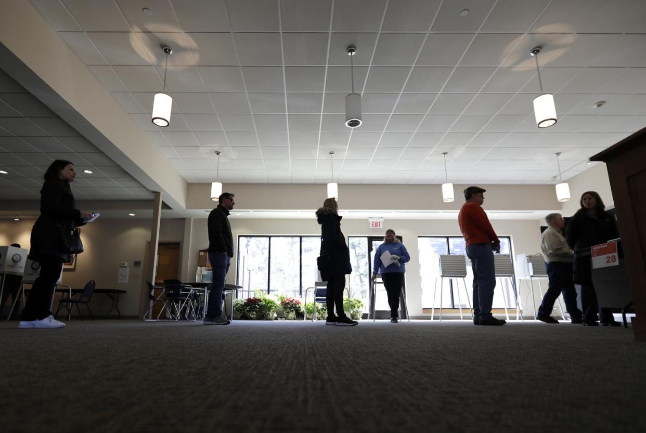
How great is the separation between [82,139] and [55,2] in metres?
2.10

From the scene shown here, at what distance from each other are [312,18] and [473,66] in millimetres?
1965

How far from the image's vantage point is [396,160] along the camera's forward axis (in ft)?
23.1

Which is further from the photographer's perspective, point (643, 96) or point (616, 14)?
point (643, 96)

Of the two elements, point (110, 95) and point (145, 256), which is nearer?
point (110, 95)

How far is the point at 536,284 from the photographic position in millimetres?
8672

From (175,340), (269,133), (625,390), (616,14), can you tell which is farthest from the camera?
(269,133)

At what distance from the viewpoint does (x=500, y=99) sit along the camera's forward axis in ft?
16.5

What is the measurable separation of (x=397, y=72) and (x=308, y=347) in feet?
12.5

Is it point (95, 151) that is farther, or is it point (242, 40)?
point (95, 151)

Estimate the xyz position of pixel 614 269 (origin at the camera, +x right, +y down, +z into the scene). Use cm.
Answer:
(251, 45, 327)

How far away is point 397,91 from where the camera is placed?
481cm

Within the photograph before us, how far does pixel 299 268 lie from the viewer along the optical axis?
8.91 metres

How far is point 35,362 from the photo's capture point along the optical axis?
1011 millimetres

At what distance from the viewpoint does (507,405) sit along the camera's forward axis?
1.79 ft

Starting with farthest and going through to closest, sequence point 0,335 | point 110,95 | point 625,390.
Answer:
point 110,95 > point 0,335 > point 625,390

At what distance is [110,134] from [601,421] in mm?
5499

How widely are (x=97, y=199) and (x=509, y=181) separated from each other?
8.88 meters

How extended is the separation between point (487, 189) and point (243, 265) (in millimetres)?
5799

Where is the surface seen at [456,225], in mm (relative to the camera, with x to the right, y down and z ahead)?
(3229, 227, 9188)

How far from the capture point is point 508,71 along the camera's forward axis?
174 inches

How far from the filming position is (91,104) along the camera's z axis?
4418mm

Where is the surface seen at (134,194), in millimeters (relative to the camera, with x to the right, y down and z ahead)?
(-3729, -442, 7508)
